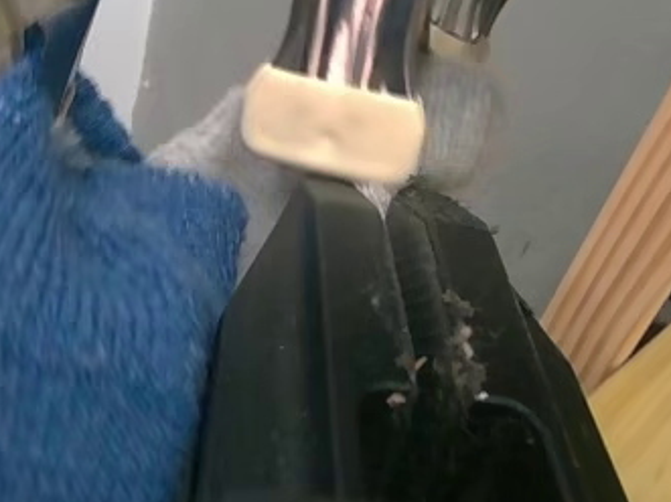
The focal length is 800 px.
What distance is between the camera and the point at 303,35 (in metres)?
0.093

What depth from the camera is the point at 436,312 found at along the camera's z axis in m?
0.073

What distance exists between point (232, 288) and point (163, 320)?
11 millimetres

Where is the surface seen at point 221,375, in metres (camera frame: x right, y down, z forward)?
(-0.010, 0.011, 0.072)

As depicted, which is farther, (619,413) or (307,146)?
(619,413)

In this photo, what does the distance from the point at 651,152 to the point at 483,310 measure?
1.053 ft

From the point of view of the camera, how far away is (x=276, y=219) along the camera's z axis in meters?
0.086

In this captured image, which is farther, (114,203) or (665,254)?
(665,254)

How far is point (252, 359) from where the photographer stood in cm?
6.9

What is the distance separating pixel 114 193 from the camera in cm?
8.3

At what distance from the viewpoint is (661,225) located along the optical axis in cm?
38.2

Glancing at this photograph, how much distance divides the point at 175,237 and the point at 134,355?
1.5 centimetres

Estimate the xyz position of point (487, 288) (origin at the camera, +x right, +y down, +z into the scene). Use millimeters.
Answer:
(15, 3, 80)

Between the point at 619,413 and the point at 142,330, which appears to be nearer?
the point at 142,330

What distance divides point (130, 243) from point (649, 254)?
0.357 m

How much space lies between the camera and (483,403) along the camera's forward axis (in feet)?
0.216

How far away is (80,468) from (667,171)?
0.347 meters

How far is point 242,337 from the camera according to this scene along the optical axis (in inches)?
2.85

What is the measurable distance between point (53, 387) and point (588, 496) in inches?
1.72

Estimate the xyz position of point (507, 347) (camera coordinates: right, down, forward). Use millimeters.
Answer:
(15, 8, 72)

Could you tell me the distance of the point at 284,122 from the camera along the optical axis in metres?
0.094
